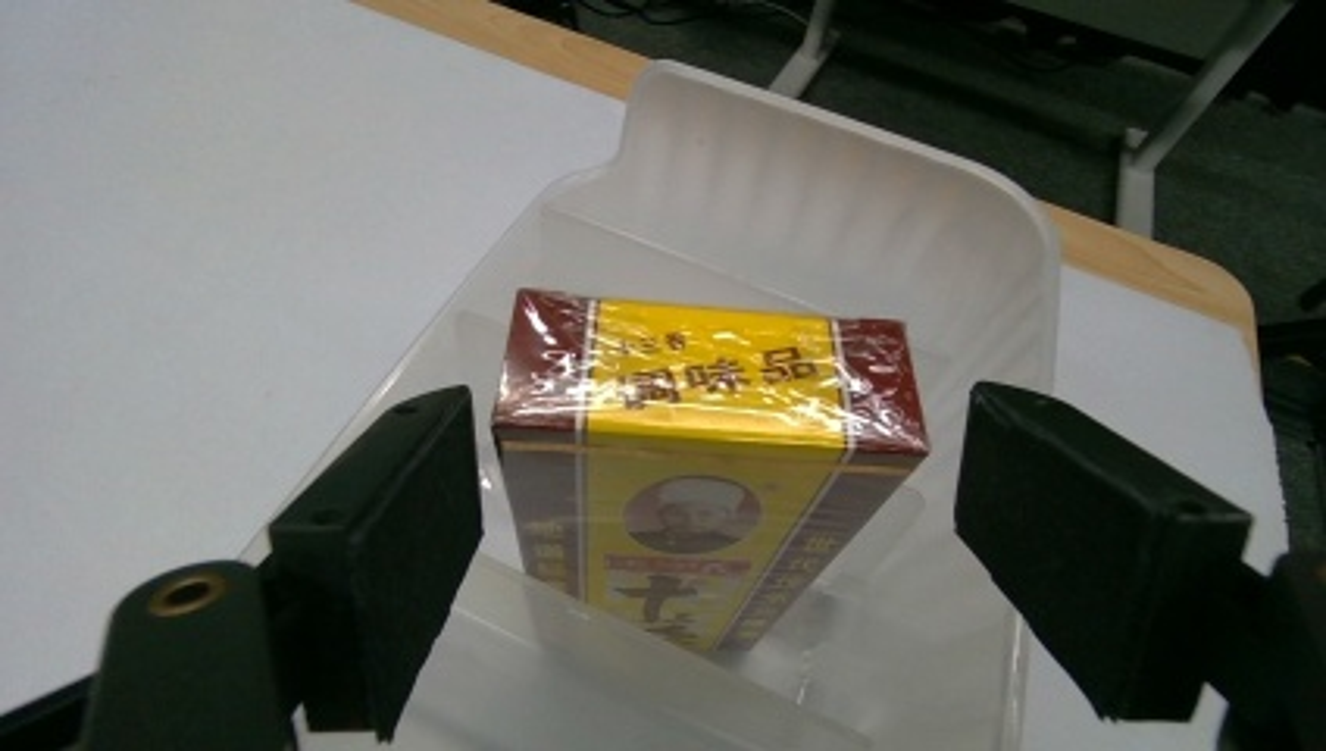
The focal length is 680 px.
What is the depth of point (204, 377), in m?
0.228
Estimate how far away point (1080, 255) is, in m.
0.339
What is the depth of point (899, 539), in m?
0.172
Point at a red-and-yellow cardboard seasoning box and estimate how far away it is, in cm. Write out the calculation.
Pixel: (711, 430)
Opposite edges: (501, 459), (891, 493)
Size in pixels = √((891 - 501)² + (493 - 459)²) = 391 px
Real size ≈ 5.8 cm
Depth = focal length · real size / size in pixels = 680 · 5.8 / 391 = 10.1 cm
